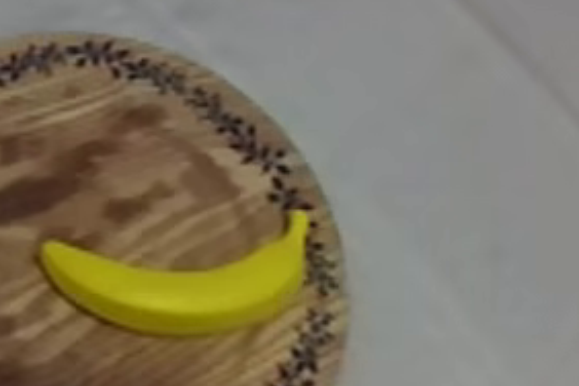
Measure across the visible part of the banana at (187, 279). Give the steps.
Real size ~ 12.5 cm
Opposite edges: (65, 294), (305, 266)
Apparent size = sqrt((305 - 65)**2 + (294 - 266)**2) = 242 px
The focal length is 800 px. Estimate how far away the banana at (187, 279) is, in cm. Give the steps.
Distance = focal length * real size / apparent size = 800 * 12.5 / 242 = 41.3 cm
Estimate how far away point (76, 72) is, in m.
0.45
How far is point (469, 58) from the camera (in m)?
0.53
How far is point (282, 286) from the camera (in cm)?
40.9
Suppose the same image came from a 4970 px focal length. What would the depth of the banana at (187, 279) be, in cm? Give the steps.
Distance = focal length * real size / apparent size = 4970 * 12.5 / 242 = 256.7 cm
